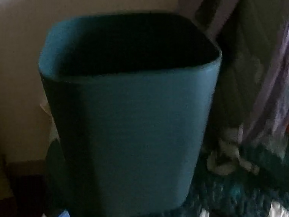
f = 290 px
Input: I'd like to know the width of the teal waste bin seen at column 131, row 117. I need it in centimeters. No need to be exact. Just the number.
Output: 19
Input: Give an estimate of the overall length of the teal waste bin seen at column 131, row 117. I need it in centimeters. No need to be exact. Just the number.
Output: 34
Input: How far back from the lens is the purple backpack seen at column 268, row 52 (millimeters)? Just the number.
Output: 427
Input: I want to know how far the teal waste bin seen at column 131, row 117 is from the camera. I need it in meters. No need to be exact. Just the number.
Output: 0.31
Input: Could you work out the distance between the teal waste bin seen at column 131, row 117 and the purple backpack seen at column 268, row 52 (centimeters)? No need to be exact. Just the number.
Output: 28
